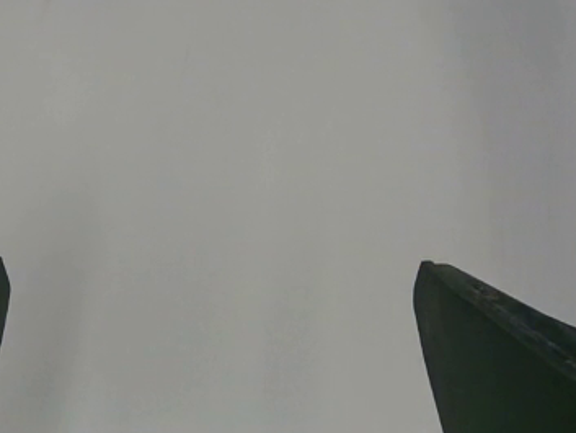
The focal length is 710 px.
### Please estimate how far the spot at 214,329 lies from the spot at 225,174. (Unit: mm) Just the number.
91

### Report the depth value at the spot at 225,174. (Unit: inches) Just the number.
16.1

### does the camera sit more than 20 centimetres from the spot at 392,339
yep

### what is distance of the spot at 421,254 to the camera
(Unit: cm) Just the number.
46.7

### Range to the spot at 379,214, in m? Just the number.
0.459

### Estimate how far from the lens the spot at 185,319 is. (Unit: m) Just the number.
0.369

